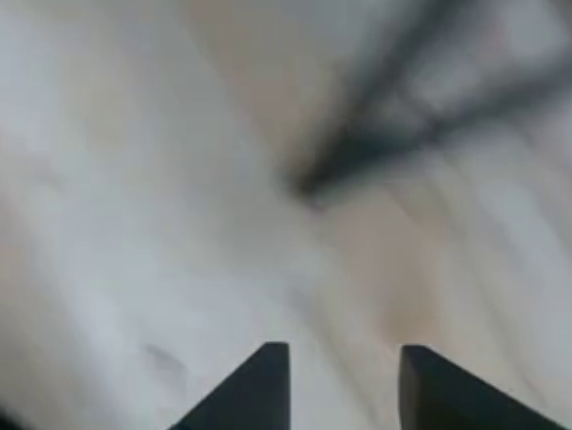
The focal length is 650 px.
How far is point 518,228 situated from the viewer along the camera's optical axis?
286mm

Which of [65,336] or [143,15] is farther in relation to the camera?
[143,15]

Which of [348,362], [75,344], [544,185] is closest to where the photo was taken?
[75,344]

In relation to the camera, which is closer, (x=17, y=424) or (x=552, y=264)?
(x=17, y=424)

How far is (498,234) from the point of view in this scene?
28.1cm

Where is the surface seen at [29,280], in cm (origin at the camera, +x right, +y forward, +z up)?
(-8.2, 20.9, -2.1)

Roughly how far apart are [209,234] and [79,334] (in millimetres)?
58

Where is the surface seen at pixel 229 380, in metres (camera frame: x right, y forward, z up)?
(-0.008, 0.088, -0.023)

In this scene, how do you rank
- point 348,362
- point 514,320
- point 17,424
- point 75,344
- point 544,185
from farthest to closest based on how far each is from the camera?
1. point 544,185
2. point 514,320
3. point 348,362
4. point 75,344
5. point 17,424

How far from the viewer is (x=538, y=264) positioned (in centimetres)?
28.2

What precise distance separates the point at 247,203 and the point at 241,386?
0.164 metres

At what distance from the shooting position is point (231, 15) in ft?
0.928

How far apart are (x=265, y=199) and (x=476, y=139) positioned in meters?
0.109

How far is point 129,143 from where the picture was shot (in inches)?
9.51

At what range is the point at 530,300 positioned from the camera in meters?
0.273

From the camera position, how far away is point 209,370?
216 millimetres

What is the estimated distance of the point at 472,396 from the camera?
0.082 metres

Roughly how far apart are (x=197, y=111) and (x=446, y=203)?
0.110 m

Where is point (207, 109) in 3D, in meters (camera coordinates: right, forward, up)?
(-0.030, 0.259, 0.041)

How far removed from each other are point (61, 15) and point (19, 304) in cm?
11.6

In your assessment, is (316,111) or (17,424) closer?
(17,424)

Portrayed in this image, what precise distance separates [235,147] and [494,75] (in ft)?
0.470

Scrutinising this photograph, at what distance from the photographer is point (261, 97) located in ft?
0.885
